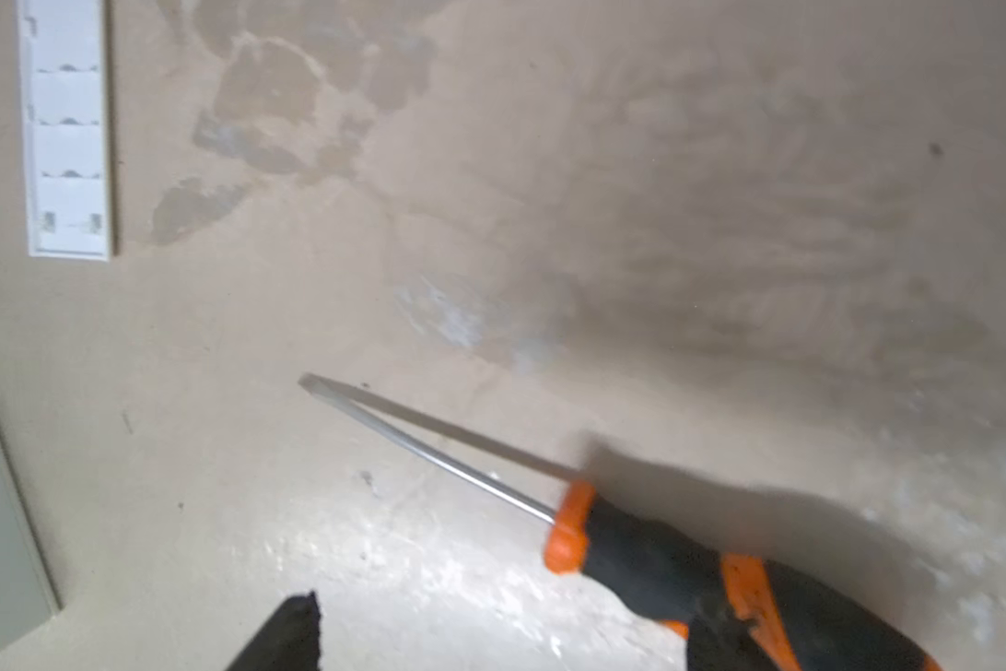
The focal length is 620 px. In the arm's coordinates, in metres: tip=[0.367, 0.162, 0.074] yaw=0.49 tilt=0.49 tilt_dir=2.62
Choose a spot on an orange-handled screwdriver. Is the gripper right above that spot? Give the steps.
Orange-handled screwdriver: at (858, 668)
Spot straight below the gripper: (547, 525)
Error right in the image ≈ 0.060 m
Error up in the image ≈ -0.017 m
Image right, in the arm's axes = (cos(yaw), sin(yaw)) = (cos(0.49), sin(0.49)) = (0.882, 0.471)
Image up, in the arm's axes = (-sin(yaw), cos(yaw)) = (-0.471, 0.882)
Move = error right × image right + error up × image up = 0.060 × (0.882, 0.471) + (-0.017) × (-0.471, 0.882) = (0.061, 0.013) m
Goal = tip + move = (0.367, 0.162) + (0.061, 0.013) = (0.428, 0.175) m
Length of the move = √(0.061² + 0.013²) = 0.062 m
Lined up (within 0.02 m)? 0.062 ≥ 0.02, so no
